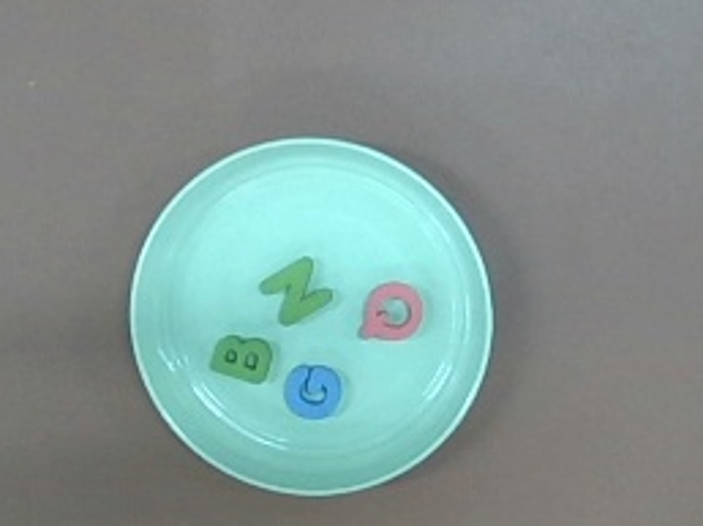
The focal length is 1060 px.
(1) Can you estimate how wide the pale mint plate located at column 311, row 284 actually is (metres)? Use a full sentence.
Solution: In reality, the pale mint plate located at column 311, row 284 is 0.198 m wide.
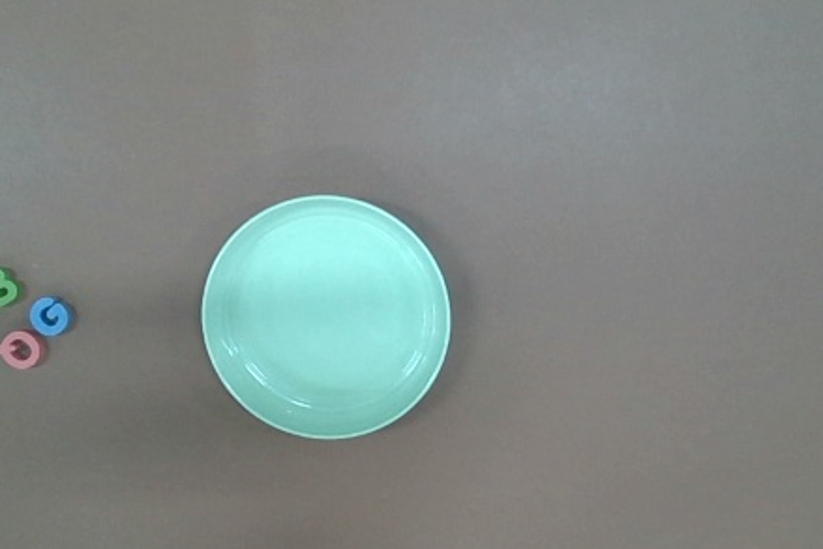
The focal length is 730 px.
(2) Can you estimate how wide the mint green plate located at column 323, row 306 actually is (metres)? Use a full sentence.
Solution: In reality, the mint green plate located at column 323, row 306 is 0.197 m wide.
